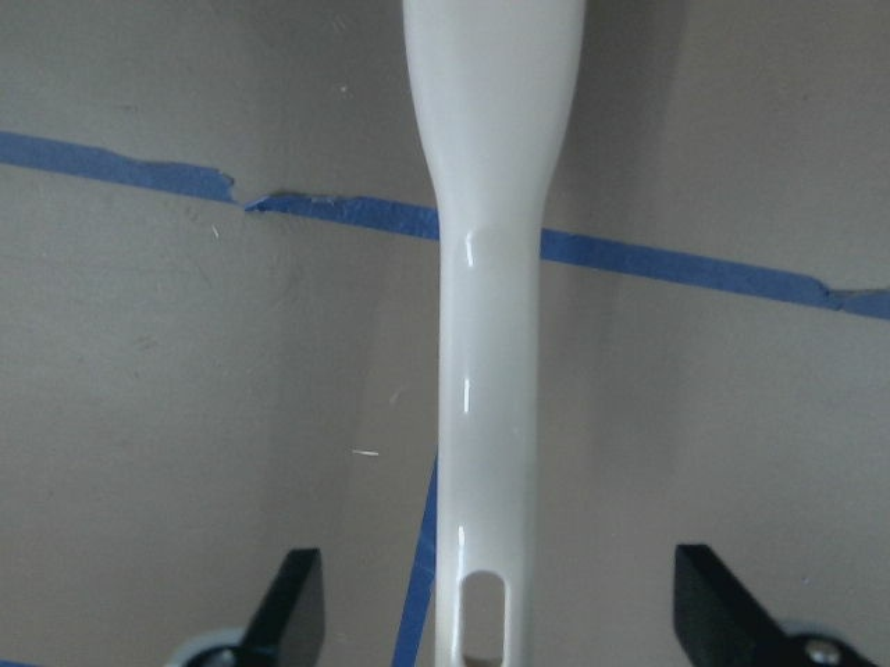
What depth would a depth sensor at the camera report for the cream plastic handle? [centimetres]
13.4 cm.
Q: in the gripper's frame, how should the end effector translate to align with the cream plastic handle? [centimetres]
Left 0.3 cm, up 11.8 cm.
